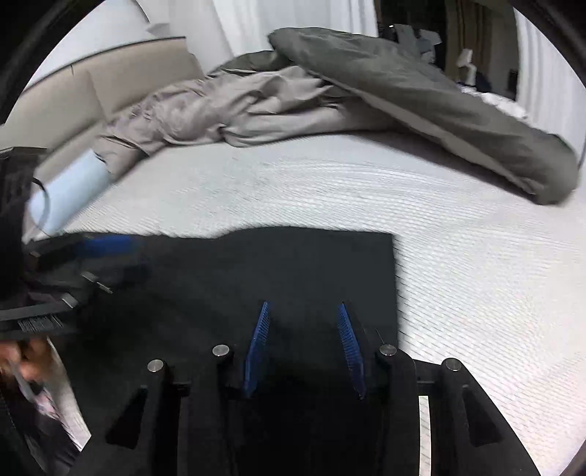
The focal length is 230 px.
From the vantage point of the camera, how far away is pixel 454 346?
126mm

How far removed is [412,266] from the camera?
18.3 cm

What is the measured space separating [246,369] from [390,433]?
0.166 ft

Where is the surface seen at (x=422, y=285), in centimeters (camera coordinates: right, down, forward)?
(10.3, 2.9, 16.7)

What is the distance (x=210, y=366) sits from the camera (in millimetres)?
65

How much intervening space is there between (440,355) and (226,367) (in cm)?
13.9

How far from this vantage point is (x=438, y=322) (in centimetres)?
14.2

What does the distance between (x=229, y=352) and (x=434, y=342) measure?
0.139 metres

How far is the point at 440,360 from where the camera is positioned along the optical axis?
0.119m

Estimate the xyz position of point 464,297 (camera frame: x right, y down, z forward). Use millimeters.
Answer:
(143, 41, 153)

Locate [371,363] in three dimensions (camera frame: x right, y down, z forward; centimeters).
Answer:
(2.5, 3.9, 6.9)

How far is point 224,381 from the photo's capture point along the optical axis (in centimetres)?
6.2

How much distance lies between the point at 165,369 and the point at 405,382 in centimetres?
8.0

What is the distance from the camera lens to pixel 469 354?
11.8 cm

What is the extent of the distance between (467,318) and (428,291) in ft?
0.141

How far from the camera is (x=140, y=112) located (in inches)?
26.11

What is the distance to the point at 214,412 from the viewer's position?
1.81 inches

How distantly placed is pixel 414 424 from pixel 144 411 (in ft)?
0.245
